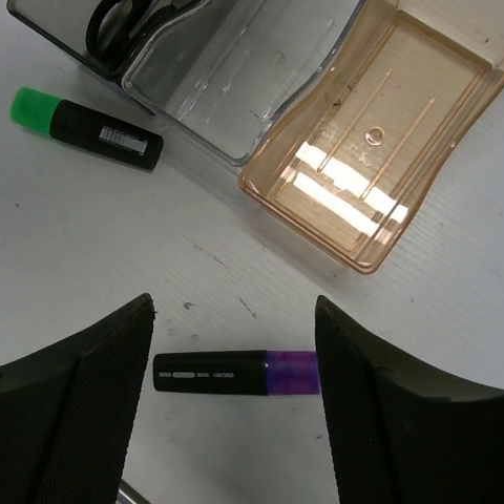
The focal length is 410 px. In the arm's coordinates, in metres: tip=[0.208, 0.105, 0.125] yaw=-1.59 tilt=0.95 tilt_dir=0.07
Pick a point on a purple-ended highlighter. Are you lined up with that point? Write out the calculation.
Purple-ended highlighter: at (235, 374)
Going straight down, the gripper lands at: (263, 294)
Offset right in the picture: about -0.015 m
Offset up in the picture: about -0.048 m
Picture right, in the arm's axes = (cos(yaw), sin(yaw)) = (cos(-1.59), sin(-1.59)) = (-0.019, -1.000)
Picture up, in the arm's axes = (-sin(yaw), cos(yaw)) = (1.000, -0.019)
Move = offset right * picture right + offset up * picture up = -0.015 * (-0.019, -1.000) + (-0.048) * (1.000, -0.019) = (-0.048, 0.016) m
Target = tip + move = (0.208, 0.105) + (-0.048, 0.016) = (0.160, 0.121) m
Length of the move = sqrt((-0.048)^2 + 0.016^2) = 0.051 m
Lined up (within 0.02 m)? 0.051 >= 0.02, so no
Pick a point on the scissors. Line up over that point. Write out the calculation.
Scissors: at (129, 19)
Going straight down, the gripper lands at: (263, 294)
Offset right in the picture: about -0.085 m
Offset up in the picture: about 0.176 m
Picture right, in the arm's axes = (cos(yaw), sin(yaw)) = (cos(-1.59), sin(-1.59)) = (-0.019, -1.000)
Picture up, in the arm's axes = (-sin(yaw), cos(yaw)) = (1.000, -0.019)
Move = offset right * picture right + offset up * picture up = -0.085 * (-0.019, -1.000) + 0.176 * (1.000, -0.019) = (0.178, 0.082) m
Target = tip + move = (0.208, 0.105) + (0.178, 0.082) = (0.386, 0.187) m
Length of the move = sqrt(0.178^2 + 0.082^2) = 0.196 m
Lined up to begin with (within 0.02 m)? 0.196 >= 0.02, so no
